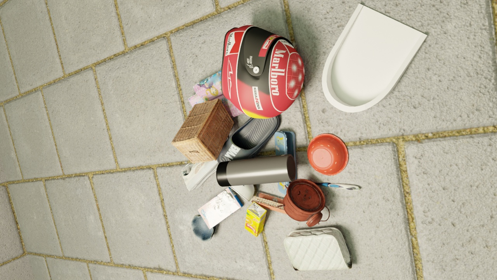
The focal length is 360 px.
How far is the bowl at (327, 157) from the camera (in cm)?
106.2
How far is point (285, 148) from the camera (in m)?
1.11
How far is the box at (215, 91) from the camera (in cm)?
123.7
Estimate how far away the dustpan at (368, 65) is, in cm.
94.5
